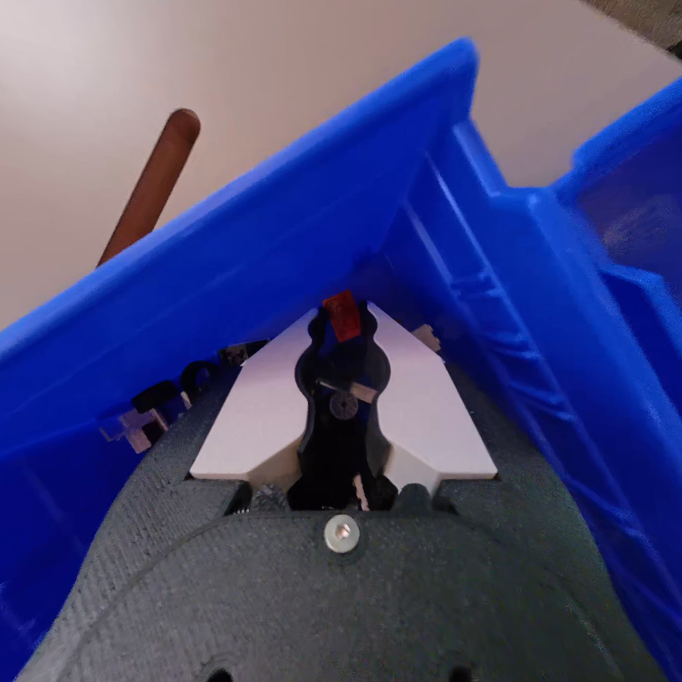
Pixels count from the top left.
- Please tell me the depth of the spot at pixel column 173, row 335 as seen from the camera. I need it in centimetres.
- 10.9 cm
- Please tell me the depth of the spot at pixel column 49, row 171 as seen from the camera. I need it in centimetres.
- 16.7 cm
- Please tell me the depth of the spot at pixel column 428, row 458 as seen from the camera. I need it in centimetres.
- 6.7 cm
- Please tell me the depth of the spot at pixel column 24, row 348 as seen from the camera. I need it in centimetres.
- 6.7 cm
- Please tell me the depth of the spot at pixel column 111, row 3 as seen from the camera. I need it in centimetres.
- 15.9 cm
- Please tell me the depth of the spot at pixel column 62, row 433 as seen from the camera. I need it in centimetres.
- 14.0 cm
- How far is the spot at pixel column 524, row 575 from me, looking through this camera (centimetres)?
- 4.5 cm
